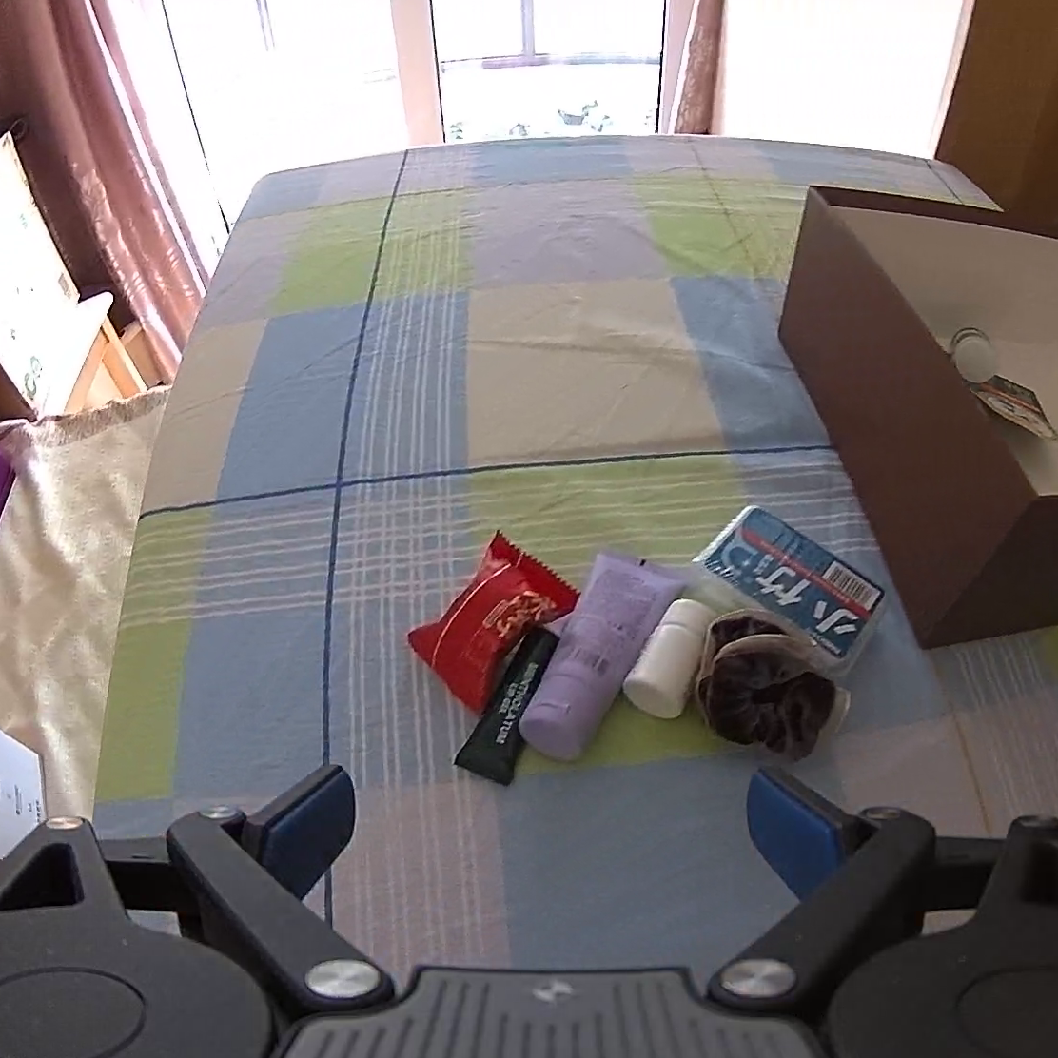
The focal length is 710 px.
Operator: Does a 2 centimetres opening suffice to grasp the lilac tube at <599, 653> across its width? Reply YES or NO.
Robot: NO
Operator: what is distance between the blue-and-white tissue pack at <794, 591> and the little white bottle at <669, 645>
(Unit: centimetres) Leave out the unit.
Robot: 6
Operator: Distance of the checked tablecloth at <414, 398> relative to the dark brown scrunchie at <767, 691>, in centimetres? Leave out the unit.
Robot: 27
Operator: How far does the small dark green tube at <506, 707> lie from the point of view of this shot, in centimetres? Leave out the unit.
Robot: 30
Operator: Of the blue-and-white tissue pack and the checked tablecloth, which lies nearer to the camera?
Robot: blue-and-white tissue pack
